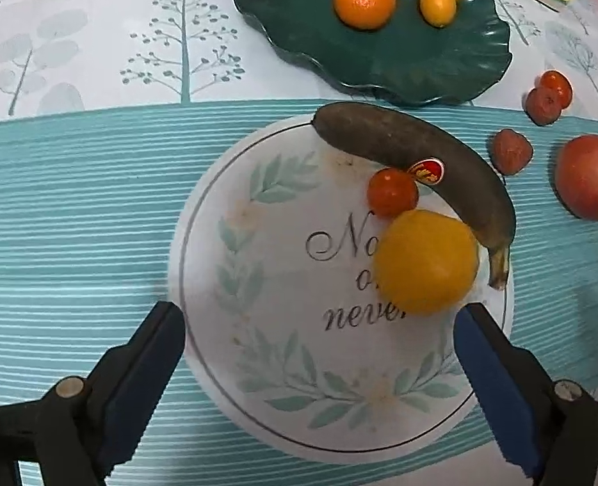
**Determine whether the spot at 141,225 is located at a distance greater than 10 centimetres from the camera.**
Yes

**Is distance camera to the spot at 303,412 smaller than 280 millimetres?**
Yes

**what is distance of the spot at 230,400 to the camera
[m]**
I'd say 0.181 metres.

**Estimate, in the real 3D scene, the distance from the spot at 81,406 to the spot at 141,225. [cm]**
approx 14.3 centimetres

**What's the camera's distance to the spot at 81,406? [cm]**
I'd estimate 6.9 centimetres.

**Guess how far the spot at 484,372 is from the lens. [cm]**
It's about 8.8 centimetres away.

